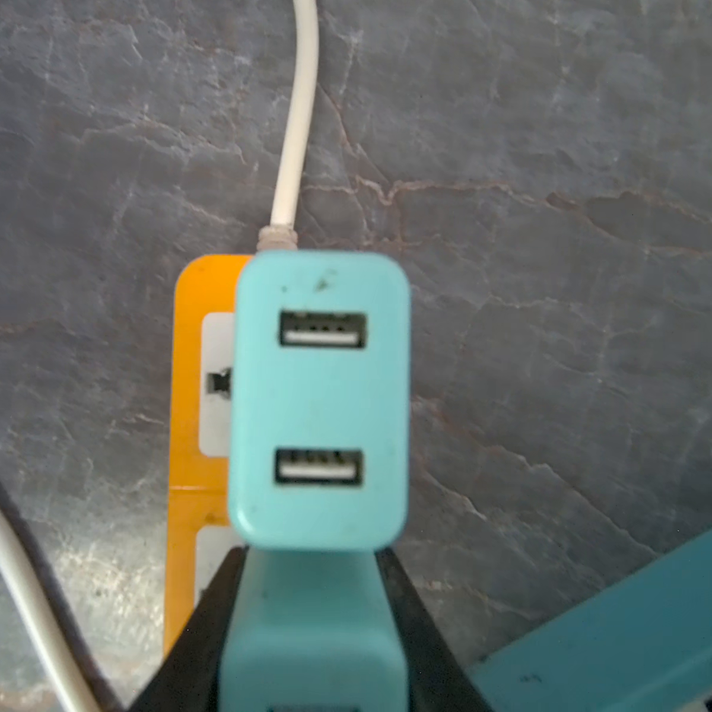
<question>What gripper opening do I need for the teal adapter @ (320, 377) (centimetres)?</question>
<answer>2.5 centimetres</answer>
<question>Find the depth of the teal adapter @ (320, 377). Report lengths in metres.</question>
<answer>0.056 metres</answer>
